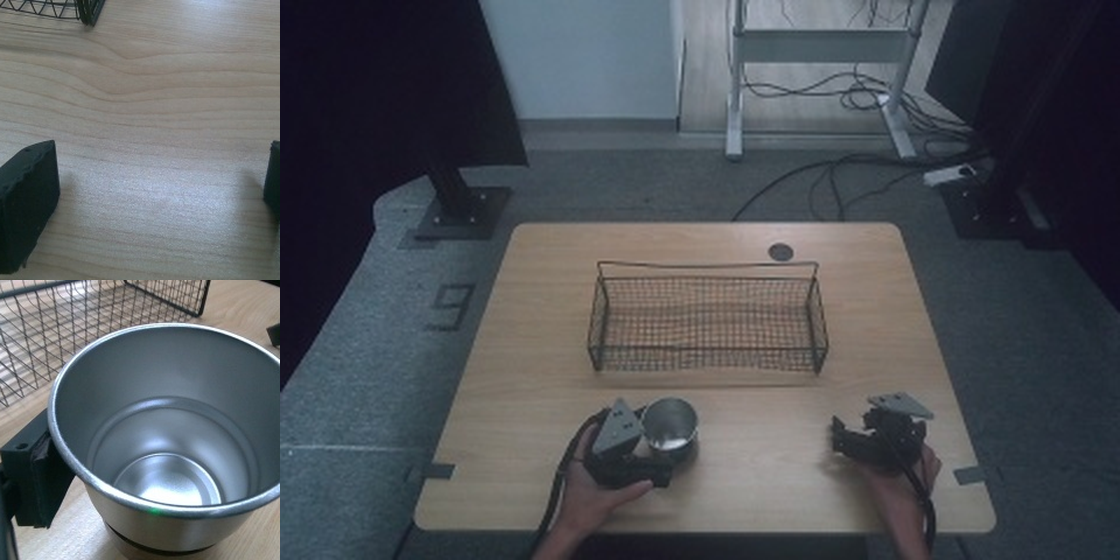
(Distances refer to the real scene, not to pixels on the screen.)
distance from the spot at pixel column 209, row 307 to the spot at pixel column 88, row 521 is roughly 324 mm
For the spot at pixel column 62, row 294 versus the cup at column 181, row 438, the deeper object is the spot at pixel column 62, row 294.
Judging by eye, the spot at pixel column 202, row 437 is 131 mm from the camera.
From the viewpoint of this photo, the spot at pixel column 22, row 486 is 75 mm away.
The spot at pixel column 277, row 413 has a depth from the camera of 91 mm.
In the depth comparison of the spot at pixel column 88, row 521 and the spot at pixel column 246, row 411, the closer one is the spot at pixel column 246, row 411.
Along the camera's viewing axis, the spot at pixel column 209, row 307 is 350 mm out.
